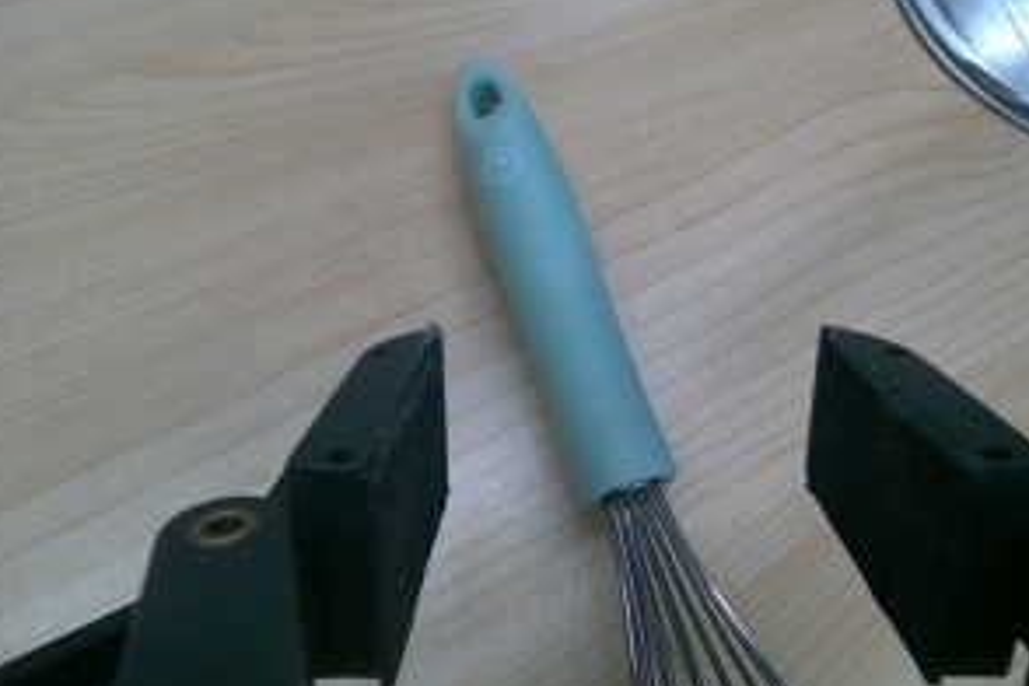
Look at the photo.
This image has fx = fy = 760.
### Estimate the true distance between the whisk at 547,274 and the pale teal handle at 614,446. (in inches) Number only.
1.7

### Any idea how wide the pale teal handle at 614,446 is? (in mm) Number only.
22

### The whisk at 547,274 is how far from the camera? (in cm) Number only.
17.3

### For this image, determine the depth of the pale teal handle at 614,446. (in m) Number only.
0.156

